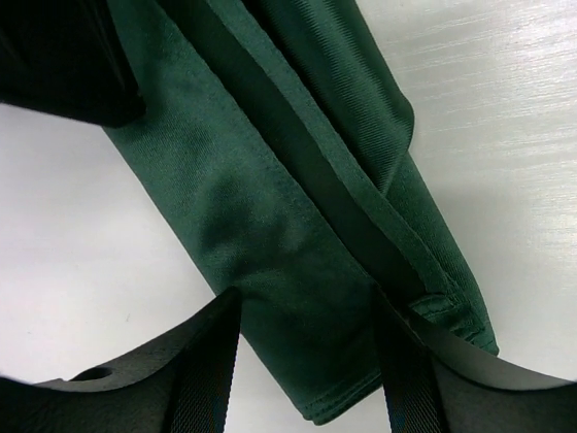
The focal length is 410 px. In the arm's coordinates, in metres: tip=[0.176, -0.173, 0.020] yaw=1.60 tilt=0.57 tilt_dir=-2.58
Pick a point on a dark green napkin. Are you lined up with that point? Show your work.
Dark green napkin: at (297, 66)
Where the gripper would land: (306, 299)
Error right in the image ≈ -0.003 m
Error up in the image ≈ 0.079 m
Image right, in the arm's axes = (cos(yaw), sin(yaw)) = (cos(1.60), sin(1.60)) = (-0.029, 1.000)
Image up, in the arm's axes = (-sin(yaw), cos(yaw)) = (-1.000, -0.029)
Move = error right · image right + error up · image up = -0.003 · (-0.029, 1.000) + 0.079 · (-1.000, -0.029) = (-0.079, -0.005) m
Goal = tip + move = (0.176, -0.173) + (-0.079, -0.005) = (0.097, -0.178) m
Length of the move = √((-0.079)² + (-0.005)²) = 0.079 m
Lined up (within 0.02 m)? 0.079 ≥ 0.02, so no
